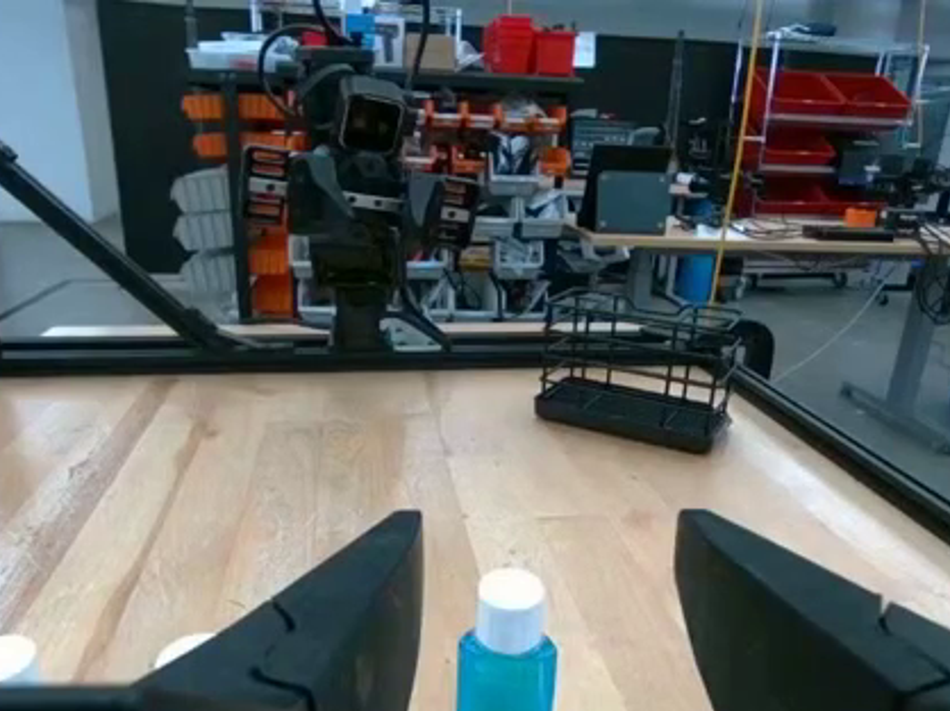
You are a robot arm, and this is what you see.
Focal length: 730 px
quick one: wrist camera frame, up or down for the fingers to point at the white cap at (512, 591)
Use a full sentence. To aim directly at the white cap at (512, 591), the end effector must shift, in its own camera frame, down.
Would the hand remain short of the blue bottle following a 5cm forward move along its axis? yes
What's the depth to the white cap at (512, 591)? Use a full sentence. Relative to the camera, the white cap at (512, 591) sits at a depth of 25.9cm.
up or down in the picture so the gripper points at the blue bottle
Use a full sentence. To point straight at the blue bottle, the robot's hand shifts in its camera picture down.
